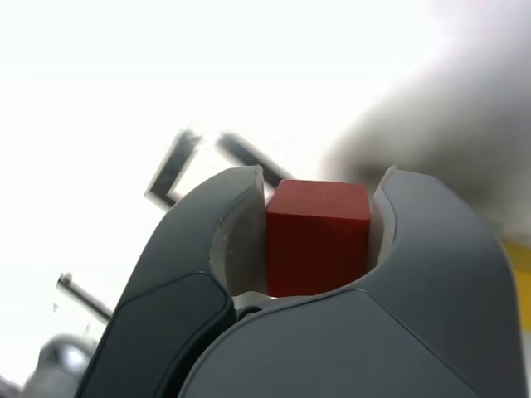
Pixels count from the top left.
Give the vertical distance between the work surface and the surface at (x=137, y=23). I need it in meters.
Its height is 0.000m.

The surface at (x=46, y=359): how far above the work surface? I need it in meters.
It's 0.017m up.

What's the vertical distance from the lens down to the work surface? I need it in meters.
The camera is at 0.232m.

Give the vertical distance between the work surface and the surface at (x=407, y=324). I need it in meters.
It's 0.183m up.

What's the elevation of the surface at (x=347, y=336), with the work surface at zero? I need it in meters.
It's 0.188m up.

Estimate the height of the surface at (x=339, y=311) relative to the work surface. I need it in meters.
It's 0.183m up.

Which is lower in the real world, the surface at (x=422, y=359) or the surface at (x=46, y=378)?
The surface at (x=46, y=378) is lower.

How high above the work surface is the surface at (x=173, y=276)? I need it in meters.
Its height is 0.177m.

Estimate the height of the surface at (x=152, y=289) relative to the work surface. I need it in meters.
It's 0.181m up.

